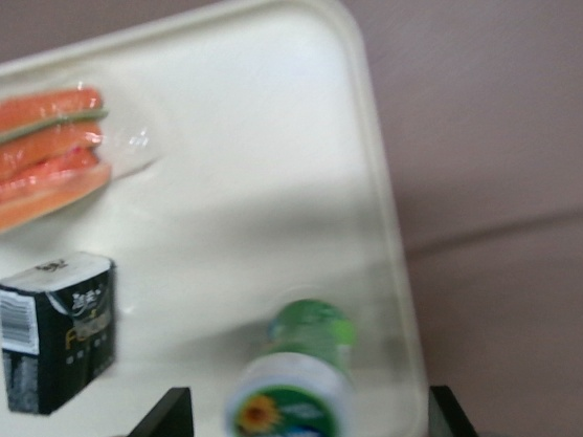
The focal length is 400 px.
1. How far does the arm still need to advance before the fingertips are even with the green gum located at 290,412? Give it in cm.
0.7
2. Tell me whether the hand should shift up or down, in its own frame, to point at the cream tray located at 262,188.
up
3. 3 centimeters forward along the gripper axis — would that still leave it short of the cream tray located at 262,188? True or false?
True
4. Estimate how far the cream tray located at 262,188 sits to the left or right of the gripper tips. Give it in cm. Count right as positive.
-3.4
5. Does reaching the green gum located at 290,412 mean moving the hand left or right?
left
